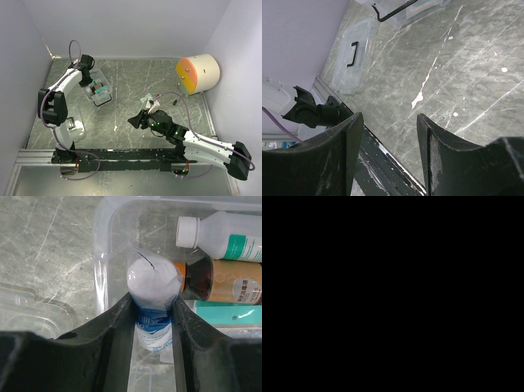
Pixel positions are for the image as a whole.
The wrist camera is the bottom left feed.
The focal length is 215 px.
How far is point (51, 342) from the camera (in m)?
0.040
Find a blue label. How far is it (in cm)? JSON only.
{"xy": [154, 319], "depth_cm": 14.4}
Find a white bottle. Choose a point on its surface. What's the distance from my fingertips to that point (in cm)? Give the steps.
Where the fingertips would meet: pixel (164, 299), depth ~ 14.9 cm
White bottle: pixel (239, 238), depth ~ 18.5 cm
Forward = object depth - fingertip depth = 18.5 - 14.9 = 3.6 cm
Right of the fingertips ~ 6.6 cm
Down from the fingertips ~ -4.9 cm
Straight-line distance = sqrt(forward**2 + right**2 + down**2) = sqrt(3.6**2 + 6.6**2 + (-4.9)**2) = 9.0 cm
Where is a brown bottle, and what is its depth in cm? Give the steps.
Pixel: (228, 281)
Edge pixels: (221, 302), (225, 260)
Apparent size = sqrt((225 - 221)**2 + (302 - 260)**2) = 42 px
Real size ~ 4.1 cm
Depth = focal length * real size / apparent size = 215 * 4.1 / 42 = 21.0 cm
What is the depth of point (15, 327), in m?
0.262
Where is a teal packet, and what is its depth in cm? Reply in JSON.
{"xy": [234, 316], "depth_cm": 21.1}
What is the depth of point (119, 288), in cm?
24.8
